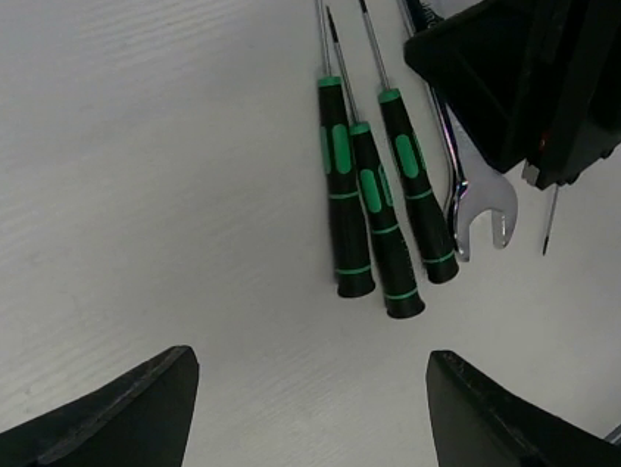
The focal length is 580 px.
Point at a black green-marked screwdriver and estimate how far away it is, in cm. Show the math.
Location: (428, 223)
Opposite edges: (360, 9), (447, 281)
Apparent size = √((447 - 360)² + (281 - 9)²) = 286 px
True size ≈ 13.3 cm
Distance = focal length × true size / apparent size = 580 × 13.3 / 286 = 27.0 cm
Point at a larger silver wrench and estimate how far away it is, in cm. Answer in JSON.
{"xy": [480, 190], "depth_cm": 30.3}
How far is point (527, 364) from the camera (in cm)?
37.0
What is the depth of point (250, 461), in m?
0.283
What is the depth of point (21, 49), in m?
0.186
